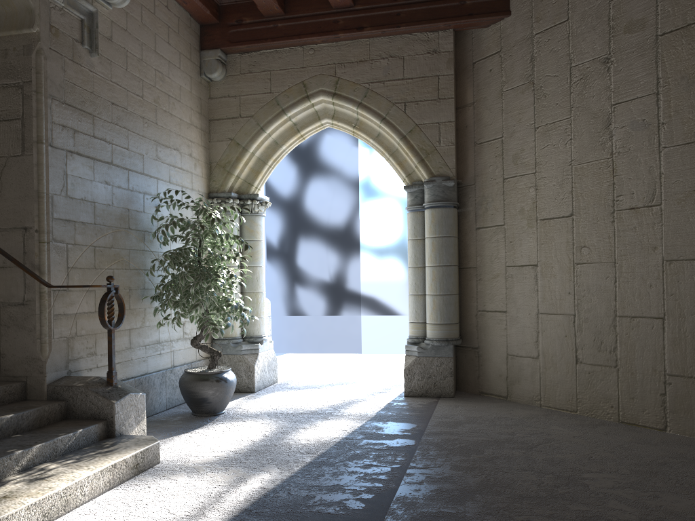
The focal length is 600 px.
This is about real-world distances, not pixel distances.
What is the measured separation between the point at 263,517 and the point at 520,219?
10.00 ft

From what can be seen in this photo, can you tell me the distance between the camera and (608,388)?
3.91 metres

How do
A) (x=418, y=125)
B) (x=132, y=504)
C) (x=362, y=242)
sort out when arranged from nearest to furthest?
(x=132, y=504), (x=418, y=125), (x=362, y=242)

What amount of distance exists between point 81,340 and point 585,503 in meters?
2.85

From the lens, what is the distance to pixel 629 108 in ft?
12.3

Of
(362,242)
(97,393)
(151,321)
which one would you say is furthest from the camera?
(362,242)

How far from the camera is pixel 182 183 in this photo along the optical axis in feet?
15.8

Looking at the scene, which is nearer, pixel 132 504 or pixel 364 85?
pixel 132 504

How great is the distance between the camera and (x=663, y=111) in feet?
11.7

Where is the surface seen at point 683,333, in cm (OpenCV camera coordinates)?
(195, 26, 349)

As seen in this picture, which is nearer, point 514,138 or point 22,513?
point 22,513

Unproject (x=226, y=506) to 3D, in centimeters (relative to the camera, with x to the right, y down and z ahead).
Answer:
(-50, 90, 248)

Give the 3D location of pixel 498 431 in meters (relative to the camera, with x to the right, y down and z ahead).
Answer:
(0.92, 0.87, 3.68)

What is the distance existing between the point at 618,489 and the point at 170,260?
2922 millimetres

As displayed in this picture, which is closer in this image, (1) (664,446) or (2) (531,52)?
(1) (664,446)

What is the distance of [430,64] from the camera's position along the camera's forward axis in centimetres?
483

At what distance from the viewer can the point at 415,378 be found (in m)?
4.84

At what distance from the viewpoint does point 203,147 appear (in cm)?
517

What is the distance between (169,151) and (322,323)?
23.1 ft

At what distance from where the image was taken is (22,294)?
3.32 m

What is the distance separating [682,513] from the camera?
7.64 ft

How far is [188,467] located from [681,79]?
11.4 feet

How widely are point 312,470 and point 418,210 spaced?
277cm
